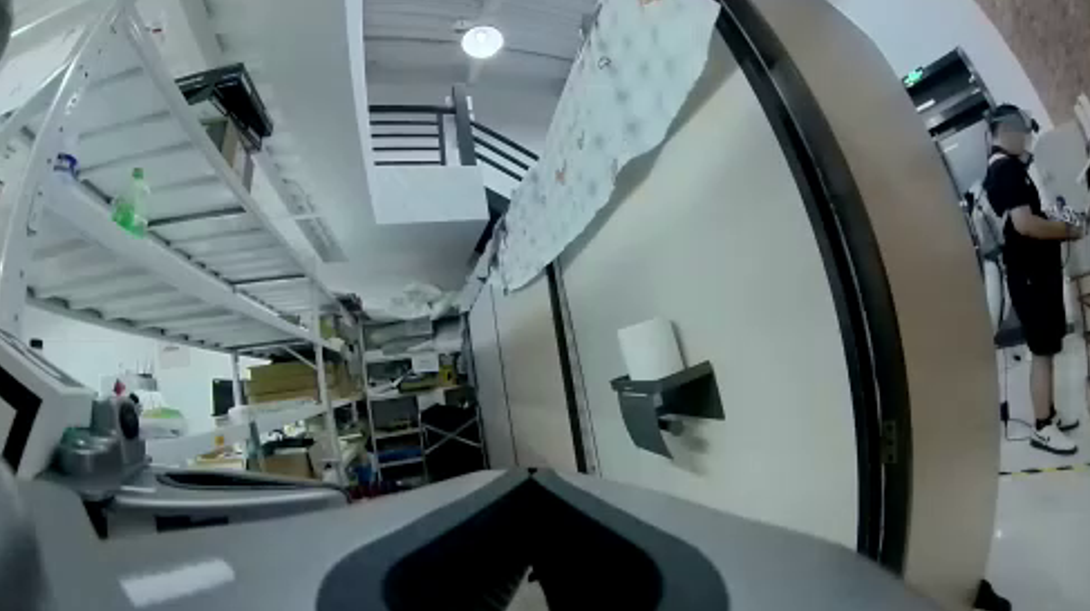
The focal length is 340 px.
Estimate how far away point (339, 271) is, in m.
3.681
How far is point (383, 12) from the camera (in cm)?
346.6
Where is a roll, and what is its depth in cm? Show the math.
Position in the image: (647, 352)
Edge pixels: (624, 358), (679, 341)
Span in the image = √((679 - 624)² + (358 - 341)²) = 58 px
Physical span ≈ 9.9 cm
Distance = focal length × physical span / span in the image = 340 × 9.9 / 58 = 58.0 cm
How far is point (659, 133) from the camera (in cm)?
50.7
